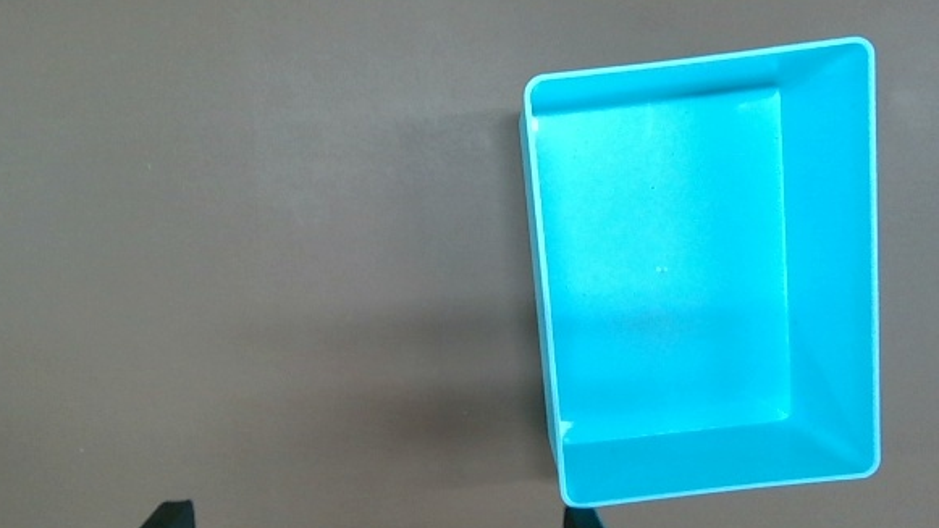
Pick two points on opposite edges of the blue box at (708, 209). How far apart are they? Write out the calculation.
Real span ≈ 31.8 cm
Endpoints: (694, 59), (734, 488)
Span in the image = √((734 - 694)² + (488 - 59)²) = 431 px
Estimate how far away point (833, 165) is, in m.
0.471
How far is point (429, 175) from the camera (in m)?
0.537
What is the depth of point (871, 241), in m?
0.441
